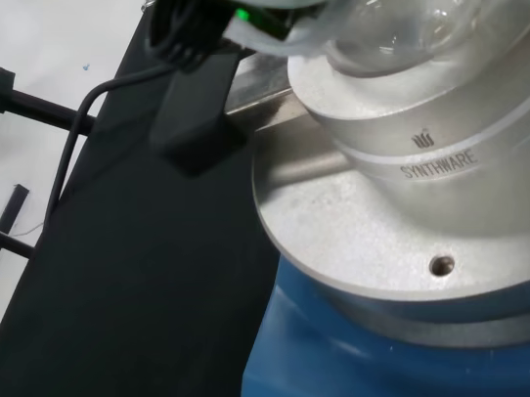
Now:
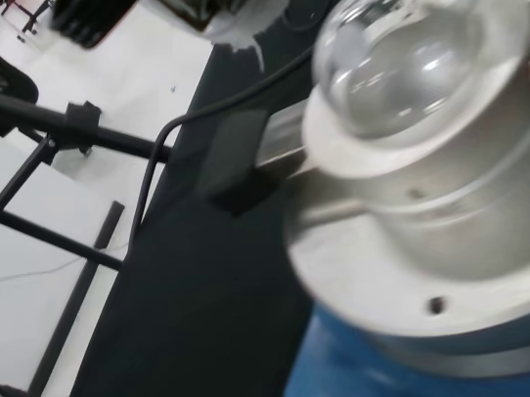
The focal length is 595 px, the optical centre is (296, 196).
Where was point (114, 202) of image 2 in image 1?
[18, 186]
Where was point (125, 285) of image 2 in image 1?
[39, 265]
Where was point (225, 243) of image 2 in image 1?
[158, 219]
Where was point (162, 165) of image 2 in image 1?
[84, 137]
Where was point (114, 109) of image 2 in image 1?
[22, 86]
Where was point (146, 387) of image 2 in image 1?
[62, 374]
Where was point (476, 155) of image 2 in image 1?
[495, 97]
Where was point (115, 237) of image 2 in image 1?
[18, 224]
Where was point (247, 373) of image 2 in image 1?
[183, 356]
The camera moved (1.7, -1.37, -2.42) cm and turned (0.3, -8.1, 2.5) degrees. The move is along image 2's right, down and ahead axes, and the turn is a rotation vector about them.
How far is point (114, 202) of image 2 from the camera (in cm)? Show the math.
Same point in image 1: (18, 186)
Lens distortion: small
With the camera's turn undone = (18, 186) rotated by (-0.3, 8.1, -2.5) degrees = (115, 199)
Parallax in y = 199 - 202 = -3 px, too small to triangulate
Depth by eye: about 276.3 cm
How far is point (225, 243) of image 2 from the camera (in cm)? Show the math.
Same point in image 1: (158, 219)
Lens distortion: small
With the camera's turn undone = (158, 219) rotated by (-0.3, 8.1, -2.5) degrees = (246, 226)
Parallax in x = 246 - 225 = 21 px
Pixels from centre = 246 - 296 = -50 px
Depth = (focal length * move right - pixels from centre * move ahead) / parallax = (595 * 1.7 - (-50) * (-2.42)) / 21 = (1011.5 - 121) / 21 = 890.5 / 21 = 42.4 cm
